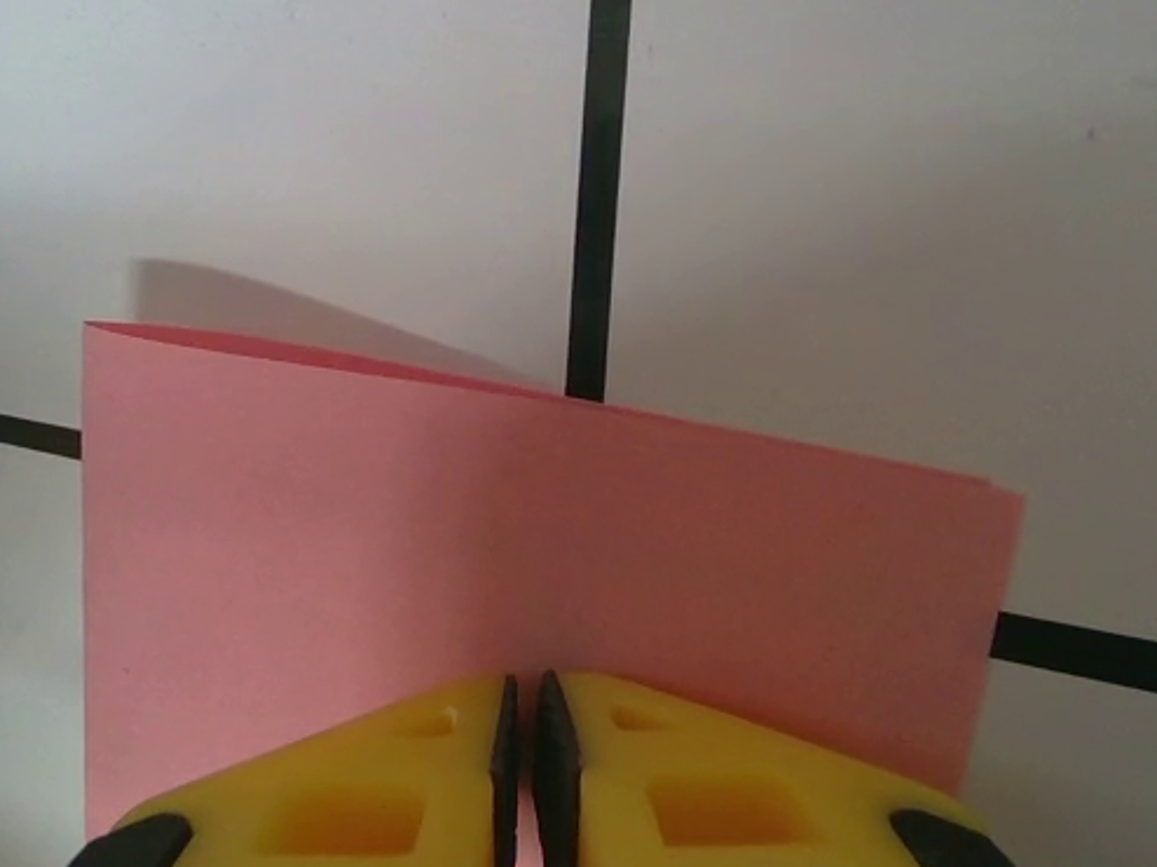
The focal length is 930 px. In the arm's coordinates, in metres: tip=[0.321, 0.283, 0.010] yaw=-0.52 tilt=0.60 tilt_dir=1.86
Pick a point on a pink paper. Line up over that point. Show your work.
Pink paper: pixel (326, 533)
Spot straight below the gripper: (537, 719)
Gap right in the picture ≈ -0.023 m
Gap up in the picture ≈ 0.018 m
Picture right, in the arm's axes = (cos(yaw), sin(yaw)) = (cos(-0.52), sin(-0.52)) = (0.868, -0.497)
Picture up, in the arm's axes = (-sin(yaw), cos(yaw)) = (0.497, 0.868)
Move = gap right × picture right + gap up × picture up = -0.023 × (0.868, -0.497) + 0.018 × (0.497, 0.868) = (-0.011, 0.027) m
New position = tip + move = (0.321, 0.283) + (-0.011, 0.027) = (0.310, 0.310) m
Distance to move = √((-0.011)² + 0.027²) = 0.029 m
Lined up before the move (within 0.02 m)? 0.029 ≥ 0.02, so no
